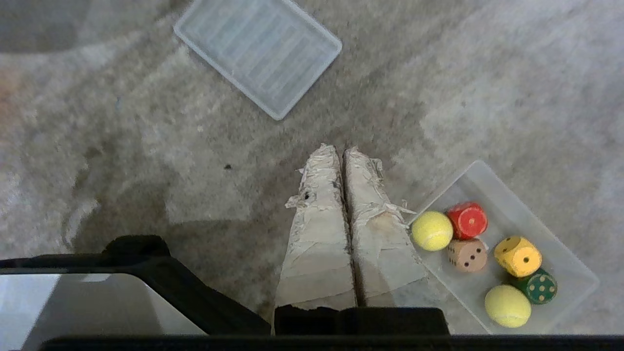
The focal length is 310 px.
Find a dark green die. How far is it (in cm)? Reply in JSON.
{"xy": [540, 286], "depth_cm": 48.9}
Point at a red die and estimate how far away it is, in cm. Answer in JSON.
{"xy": [468, 220], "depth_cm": 49.9}
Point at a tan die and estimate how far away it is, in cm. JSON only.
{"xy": [467, 255], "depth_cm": 49.8}
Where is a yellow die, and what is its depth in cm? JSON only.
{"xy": [518, 255], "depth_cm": 49.2}
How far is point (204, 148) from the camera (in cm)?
58.1
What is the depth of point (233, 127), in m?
0.578
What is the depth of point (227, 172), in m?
0.577
